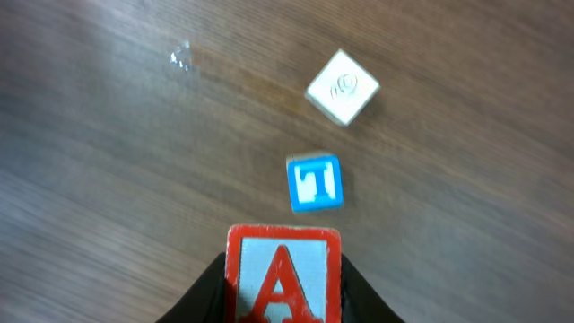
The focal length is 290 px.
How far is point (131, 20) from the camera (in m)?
0.189
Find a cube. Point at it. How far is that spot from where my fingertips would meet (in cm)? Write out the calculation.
Where the fingertips would meet: at (283, 268), depth ≈ 9.5 cm
Cube: at (342, 90), depth ≈ 16.4 cm
Ahead = object depth - fingertip depth = 16.4 - 9.5 = 6.9 cm
Right of the fingertips ≈ 3.3 cm
Down from the fingertips ≈ -7.5 cm
Total distance = √(ahead² + right² + down²) = √(6.9² + 3.3² + (-7.5)²) = 10.7 cm
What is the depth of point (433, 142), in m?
0.197
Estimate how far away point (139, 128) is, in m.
0.198
